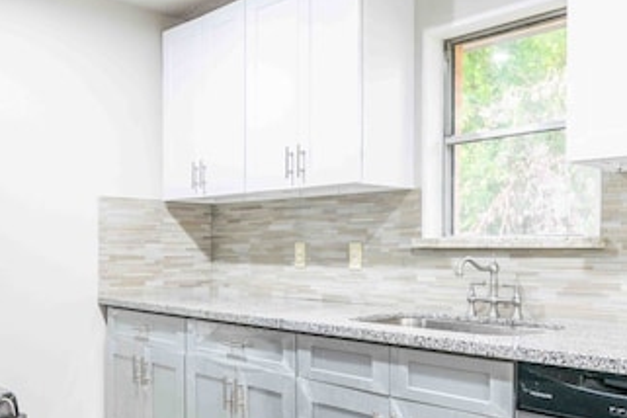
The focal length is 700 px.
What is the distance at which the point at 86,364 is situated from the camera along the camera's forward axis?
12.0 ft

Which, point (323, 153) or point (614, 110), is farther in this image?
point (323, 153)

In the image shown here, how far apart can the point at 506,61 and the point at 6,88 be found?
2.28m

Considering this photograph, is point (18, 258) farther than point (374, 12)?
Yes

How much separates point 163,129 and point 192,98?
37cm

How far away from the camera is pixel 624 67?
1.96m

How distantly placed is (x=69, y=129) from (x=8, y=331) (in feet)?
3.33

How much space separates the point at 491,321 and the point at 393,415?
60 centimetres

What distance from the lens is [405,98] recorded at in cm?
293

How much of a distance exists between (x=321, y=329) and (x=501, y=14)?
139cm

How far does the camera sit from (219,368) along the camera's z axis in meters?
2.86

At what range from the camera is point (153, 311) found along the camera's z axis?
331 cm

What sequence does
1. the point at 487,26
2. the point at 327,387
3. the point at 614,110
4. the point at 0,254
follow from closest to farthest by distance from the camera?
the point at 614,110
the point at 327,387
the point at 487,26
the point at 0,254

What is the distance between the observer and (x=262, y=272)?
3.74 meters

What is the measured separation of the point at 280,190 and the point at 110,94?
47.7 inches

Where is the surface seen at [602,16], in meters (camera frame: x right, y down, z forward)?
(0.84, -0.56, 2.02)

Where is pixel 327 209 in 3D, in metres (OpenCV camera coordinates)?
(0.07, 0.01, 3.38)

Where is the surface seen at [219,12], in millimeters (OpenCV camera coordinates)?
(-428, -916, 3480)

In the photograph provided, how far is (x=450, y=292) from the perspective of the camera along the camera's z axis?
9.13 ft

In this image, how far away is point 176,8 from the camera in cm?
397

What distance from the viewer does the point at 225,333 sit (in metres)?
2.83

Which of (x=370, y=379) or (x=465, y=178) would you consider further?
(x=465, y=178)

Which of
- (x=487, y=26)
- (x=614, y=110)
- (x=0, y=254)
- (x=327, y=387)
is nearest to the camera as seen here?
(x=614, y=110)
